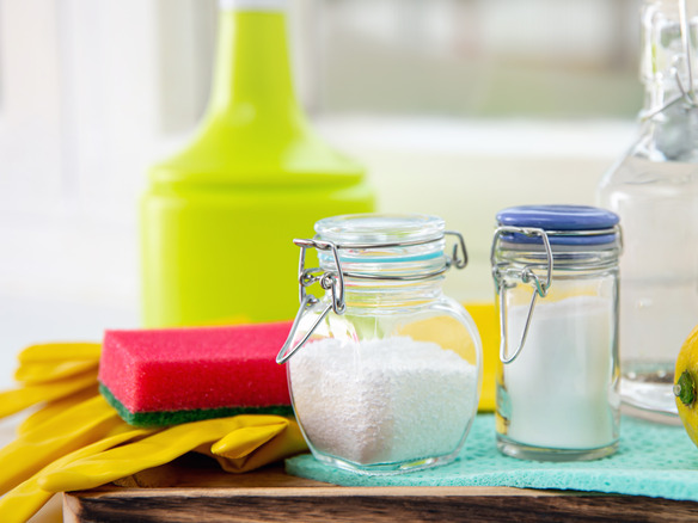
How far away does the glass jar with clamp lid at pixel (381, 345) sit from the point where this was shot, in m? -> 0.534
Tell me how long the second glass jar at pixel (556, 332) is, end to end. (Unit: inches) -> 3.8
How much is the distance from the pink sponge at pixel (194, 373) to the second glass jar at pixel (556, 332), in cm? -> 13.8
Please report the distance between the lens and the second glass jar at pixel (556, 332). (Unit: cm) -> 54.9
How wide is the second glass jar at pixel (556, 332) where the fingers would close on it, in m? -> 0.043
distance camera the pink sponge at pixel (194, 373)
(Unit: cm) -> 55.4
